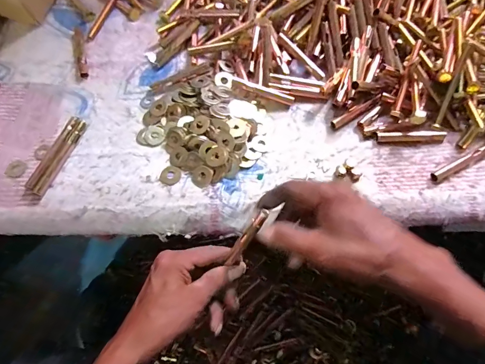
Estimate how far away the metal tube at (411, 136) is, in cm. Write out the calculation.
Edges: (375, 138), (446, 136)
True span ≈ 8.9 cm
Span in pixels = √((446 − 375)² + (138 − 136)²) = 71 px
Focal length ≈ 340 px
Distance from the camera = focal length × true span ÷ span in pixels = 340 × 8.9 ÷ 71 = 42.6 cm
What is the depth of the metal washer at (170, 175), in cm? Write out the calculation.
Edges: (159, 175), (182, 175)
True span ≈ 2.7 cm
Span in pixels = 182 − 159 = 23 px
Distance from the camera = focal length × true span ÷ span in pixels = 340 × 2.7 ÷ 23 = 39.9 cm
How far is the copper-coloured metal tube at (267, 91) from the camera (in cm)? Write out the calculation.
Edges: (231, 84), (294, 103)
True span ≈ 8.6 cm
Span in pixels = √((294 − 231)² + (103 − 84)²) = 66 px
Distance from the camera = focal length × true span ÷ span in pixels = 340 × 8.6 ÷ 66 = 44.3 cm
